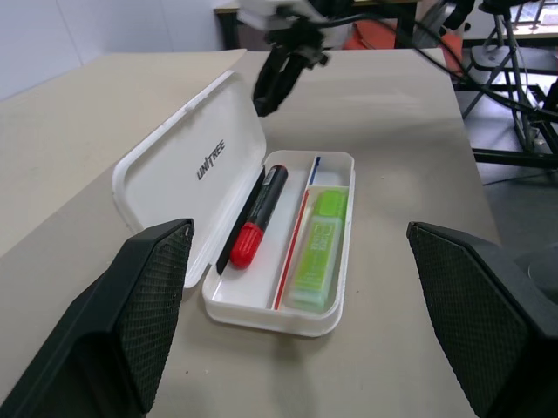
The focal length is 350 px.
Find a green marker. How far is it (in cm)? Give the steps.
Location: (309, 289)
Opposite edges: (304, 245), (336, 254)
Apparent span = sqrt((336 - 304)**2 + (254 - 245)**2) = 33 px
Actual span ~ 2.3 cm
Depth = focal length * actual span / apparent span = 350 * 2.3 / 33 = 24.4 cm
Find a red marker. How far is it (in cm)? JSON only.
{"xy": [250, 235], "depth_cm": 25.9}
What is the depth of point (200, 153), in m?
0.25
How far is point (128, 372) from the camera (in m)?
0.06
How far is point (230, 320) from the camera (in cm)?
21.5
